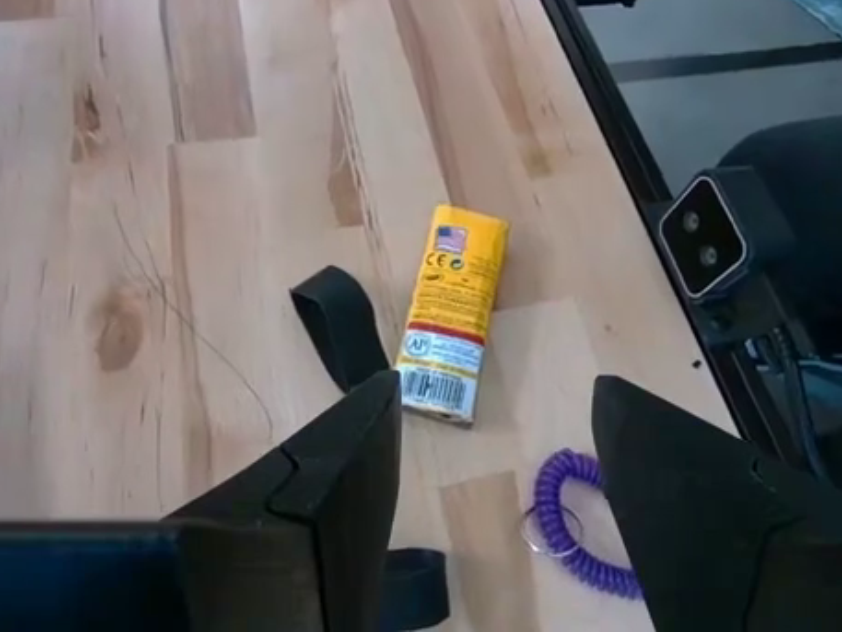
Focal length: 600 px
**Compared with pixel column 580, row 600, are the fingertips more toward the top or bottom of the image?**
Top.

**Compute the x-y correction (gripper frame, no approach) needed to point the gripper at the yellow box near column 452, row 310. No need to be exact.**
Left 1 cm / down 3 cm.

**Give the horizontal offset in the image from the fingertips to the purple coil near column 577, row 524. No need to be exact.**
Right 4 cm.

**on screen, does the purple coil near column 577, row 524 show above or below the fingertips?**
Below.

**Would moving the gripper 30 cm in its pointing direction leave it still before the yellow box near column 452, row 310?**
No.

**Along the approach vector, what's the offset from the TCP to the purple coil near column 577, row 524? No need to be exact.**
About 9 cm.

